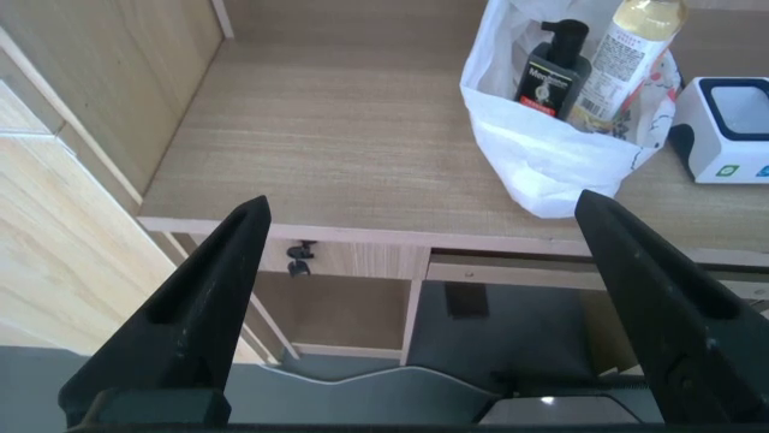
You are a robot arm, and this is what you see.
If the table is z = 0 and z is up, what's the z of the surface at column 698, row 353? ~263 mm
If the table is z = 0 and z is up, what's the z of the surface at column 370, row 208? ~0 mm
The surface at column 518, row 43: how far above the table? ~18 mm
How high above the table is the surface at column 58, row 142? ~99 mm
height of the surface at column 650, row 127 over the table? ~62 mm
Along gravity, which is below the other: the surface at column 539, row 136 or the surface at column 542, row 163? The surface at column 542, row 163
